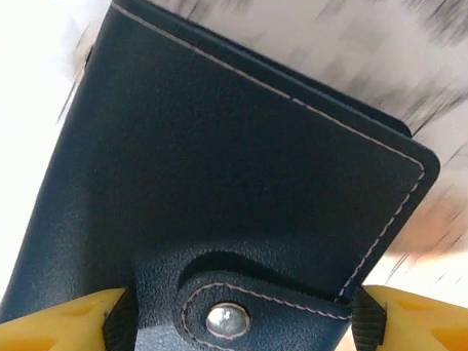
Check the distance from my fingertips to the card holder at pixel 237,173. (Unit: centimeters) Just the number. 3.3
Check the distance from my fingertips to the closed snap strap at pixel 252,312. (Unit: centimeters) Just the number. 0.6
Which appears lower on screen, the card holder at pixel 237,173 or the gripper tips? the gripper tips
